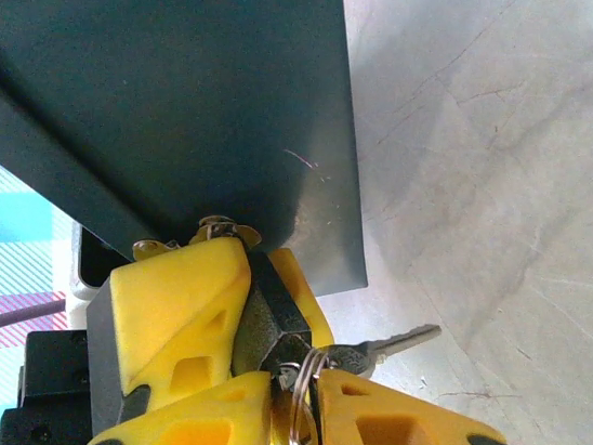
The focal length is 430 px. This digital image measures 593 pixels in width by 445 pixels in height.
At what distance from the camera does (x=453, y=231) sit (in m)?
0.158

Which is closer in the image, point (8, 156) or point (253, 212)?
point (8, 156)

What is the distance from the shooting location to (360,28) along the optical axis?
0.215 metres

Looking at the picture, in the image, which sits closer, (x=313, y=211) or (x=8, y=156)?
(x=8, y=156)

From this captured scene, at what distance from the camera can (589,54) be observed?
0.111 meters

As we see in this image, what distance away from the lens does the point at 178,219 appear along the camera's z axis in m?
0.113

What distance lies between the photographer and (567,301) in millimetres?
117

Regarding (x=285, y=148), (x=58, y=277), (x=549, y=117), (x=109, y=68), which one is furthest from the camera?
(x=58, y=277)

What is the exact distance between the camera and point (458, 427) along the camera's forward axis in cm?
6.5

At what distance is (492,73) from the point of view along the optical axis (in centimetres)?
13.9

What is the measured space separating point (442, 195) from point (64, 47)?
0.134m

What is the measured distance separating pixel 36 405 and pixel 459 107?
0.171 meters

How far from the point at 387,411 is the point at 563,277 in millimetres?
77

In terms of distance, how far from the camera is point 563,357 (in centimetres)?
11.8

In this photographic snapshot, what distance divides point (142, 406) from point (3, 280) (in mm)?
751

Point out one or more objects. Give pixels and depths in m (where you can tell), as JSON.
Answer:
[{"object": "key ring", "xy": [288, 432]}, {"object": "padlock", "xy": [274, 335], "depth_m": 0.090}]

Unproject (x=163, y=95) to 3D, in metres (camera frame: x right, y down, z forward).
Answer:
(-0.025, -0.024, 0.079)

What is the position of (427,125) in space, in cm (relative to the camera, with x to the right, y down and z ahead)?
(5.2, -3.8, 17.0)
